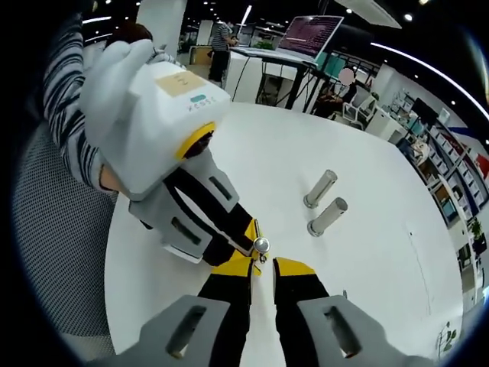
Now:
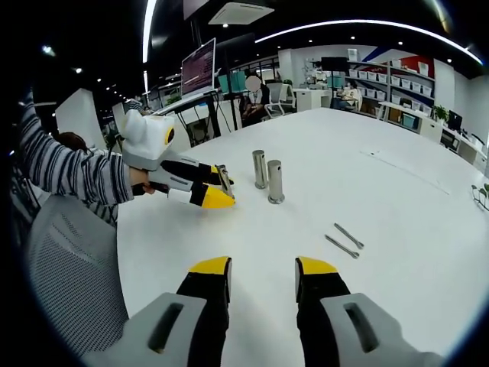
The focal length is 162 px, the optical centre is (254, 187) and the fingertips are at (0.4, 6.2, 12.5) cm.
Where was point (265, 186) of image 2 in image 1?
[313, 207]
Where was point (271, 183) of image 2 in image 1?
[323, 216]
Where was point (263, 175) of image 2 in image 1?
[320, 197]
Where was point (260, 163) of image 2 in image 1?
[326, 186]
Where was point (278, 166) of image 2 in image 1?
[343, 211]
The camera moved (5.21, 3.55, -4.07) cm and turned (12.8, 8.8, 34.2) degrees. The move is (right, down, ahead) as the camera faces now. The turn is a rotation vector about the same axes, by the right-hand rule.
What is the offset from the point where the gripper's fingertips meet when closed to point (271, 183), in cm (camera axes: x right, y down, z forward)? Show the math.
In image 1: (323, 216)
Lens distortion: too large to triangulate
Estimated depth ≈ 23.3 cm
Right of the camera = (x - centre x) * depth / focal length = (271 - 254) * 23.3 / 162 = 2.4 cm
Down from the camera = (y - centre y) * depth / focal length = (183 - 187) * 23.3 / 162 = -0.6 cm
Offset = (right, down, depth) - fingertips = (2.4, -0.6, 23.3) - (0.4, 6.2, 12.5) = (2.0, -6.8, 10.8) cm
Between the fingers? no
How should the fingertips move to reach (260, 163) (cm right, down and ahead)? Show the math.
In image 1: (326, 186)
Lens distortion: too large to triangulate
Estimated depth ≈ 25.8 cm
Right of the camera = (x - centre x) * depth / focal length = (260 - 254) * 25.8 / 162 = 1.0 cm
Down from the camera = (y - centre y) * depth / focal length = (163 - 187) * 25.8 / 162 = -3.8 cm
Offset = (right, down, depth) - fingertips = (1.0, -3.8, 25.8) - (0.4, 6.2, 12.5) = (0.6, -10.0, 13.3) cm
Between the fingers? no
